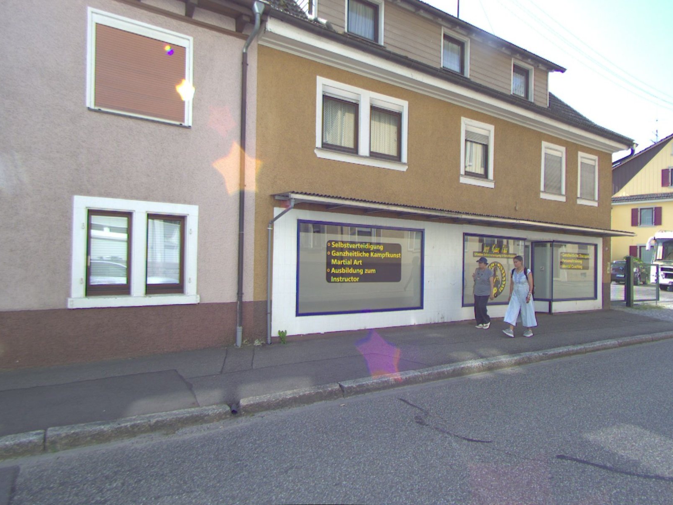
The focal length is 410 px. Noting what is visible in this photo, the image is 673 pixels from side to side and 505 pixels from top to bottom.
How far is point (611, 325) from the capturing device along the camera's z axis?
10285mm

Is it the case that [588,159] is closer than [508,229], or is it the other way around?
[508,229]

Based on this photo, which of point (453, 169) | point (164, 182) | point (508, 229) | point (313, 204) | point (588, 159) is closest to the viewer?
point (164, 182)

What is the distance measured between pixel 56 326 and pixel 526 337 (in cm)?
814

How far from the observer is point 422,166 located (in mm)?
9413

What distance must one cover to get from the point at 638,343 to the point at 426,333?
14.9 feet

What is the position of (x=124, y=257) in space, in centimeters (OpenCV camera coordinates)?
(-323, 8, 622)

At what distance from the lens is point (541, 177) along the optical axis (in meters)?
12.1

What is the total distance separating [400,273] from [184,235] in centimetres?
488

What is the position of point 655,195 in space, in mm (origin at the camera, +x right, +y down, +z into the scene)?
(23113, -3982, 30663)

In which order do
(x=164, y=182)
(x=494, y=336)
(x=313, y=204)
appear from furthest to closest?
1. (x=494, y=336)
2. (x=313, y=204)
3. (x=164, y=182)

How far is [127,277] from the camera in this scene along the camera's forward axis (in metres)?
6.20

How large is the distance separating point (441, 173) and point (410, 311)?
318cm

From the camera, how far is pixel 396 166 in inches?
352

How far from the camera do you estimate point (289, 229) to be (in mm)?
7551

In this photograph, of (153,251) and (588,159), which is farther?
(588,159)

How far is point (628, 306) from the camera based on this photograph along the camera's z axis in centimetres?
1404

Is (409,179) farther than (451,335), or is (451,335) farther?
(409,179)

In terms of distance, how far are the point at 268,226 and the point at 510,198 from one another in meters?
7.03

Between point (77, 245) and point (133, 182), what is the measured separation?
116 cm

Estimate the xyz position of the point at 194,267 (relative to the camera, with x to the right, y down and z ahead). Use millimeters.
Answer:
(-2297, 222, 6649)

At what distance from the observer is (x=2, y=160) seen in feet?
17.2

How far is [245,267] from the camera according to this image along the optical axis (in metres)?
7.07
